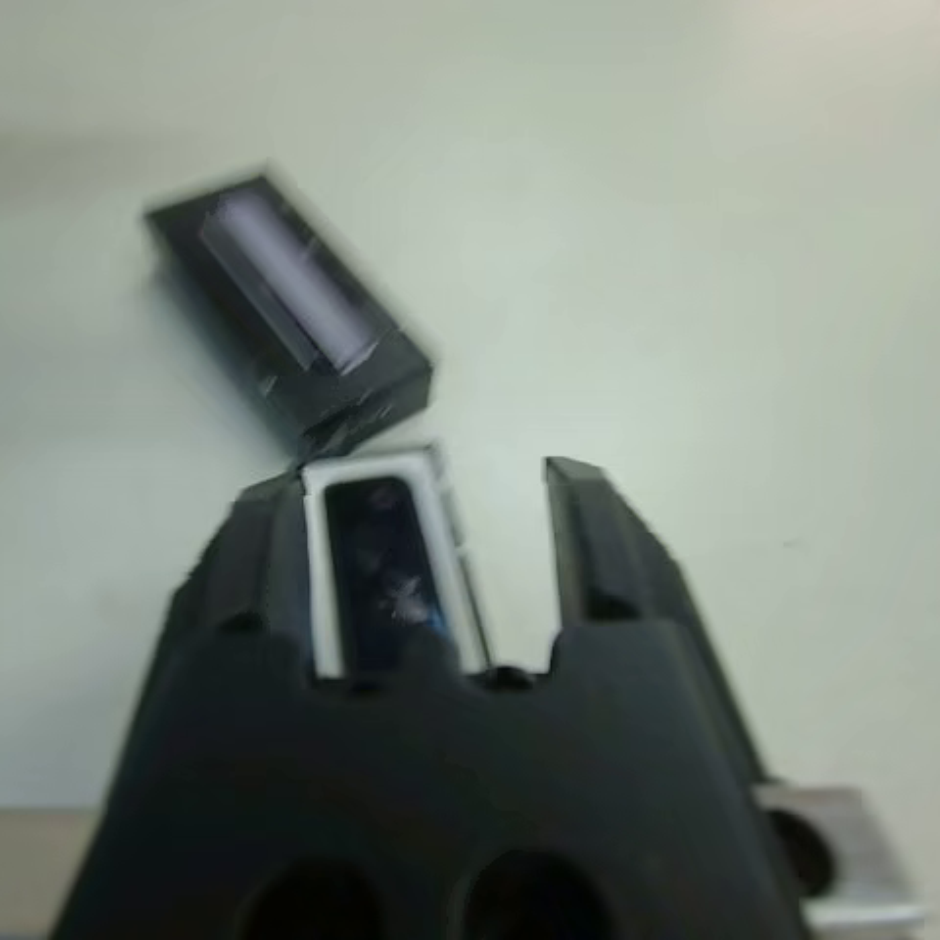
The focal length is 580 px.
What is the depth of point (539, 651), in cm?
17.8
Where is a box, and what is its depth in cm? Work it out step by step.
Position in the image: (308, 337)
Edges: (225, 358), (344, 264)
Size in the image = √((344 − 225)² + (358 − 264)²) = 152 px
True size ≈ 5.3 cm
Depth = focal length × true size ÷ size in the image = 580 × 5.3 ÷ 152 = 20.2 cm
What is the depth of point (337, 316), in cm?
19.3
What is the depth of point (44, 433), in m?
0.190
